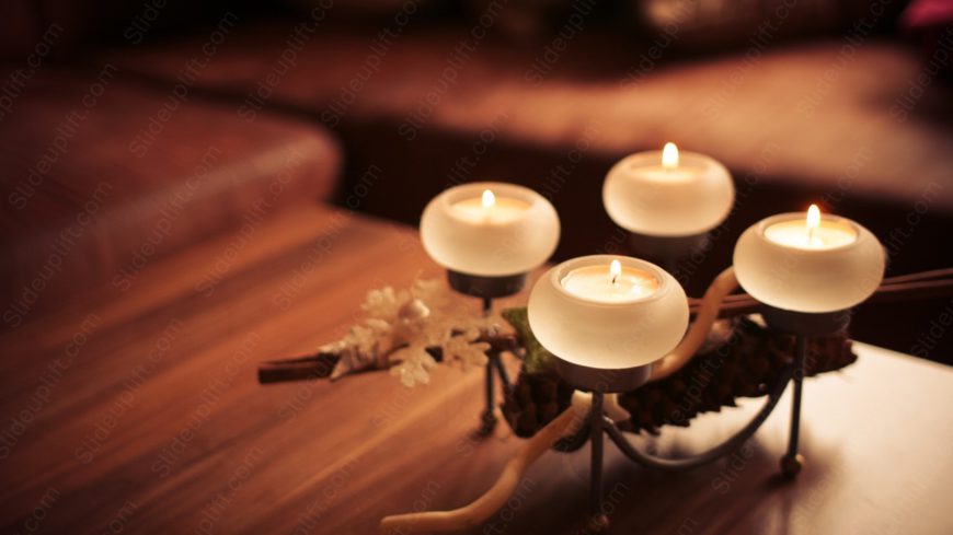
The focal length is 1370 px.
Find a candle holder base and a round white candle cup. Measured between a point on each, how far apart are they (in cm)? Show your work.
Candle holder base: at (603, 376), depth ~ 57.6 cm
Round white candle cup: at (608, 312), depth ~ 55.3 cm
Difference in the image plane ~ 2.8 cm
Depth difference = 57.6 - 55.3 = 2.3 cm
Total distance = sqrt(difference in the image plane**2 + depth difference**2) = sqrt(2.8**2 + 2.3**2) = 3.6 cm
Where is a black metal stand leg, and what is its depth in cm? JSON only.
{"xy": [792, 453], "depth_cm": 64.3}
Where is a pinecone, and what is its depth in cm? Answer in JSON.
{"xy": [687, 383], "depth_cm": 64.4}
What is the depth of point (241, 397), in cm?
73.0
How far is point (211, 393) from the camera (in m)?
0.74
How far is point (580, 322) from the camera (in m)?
0.56
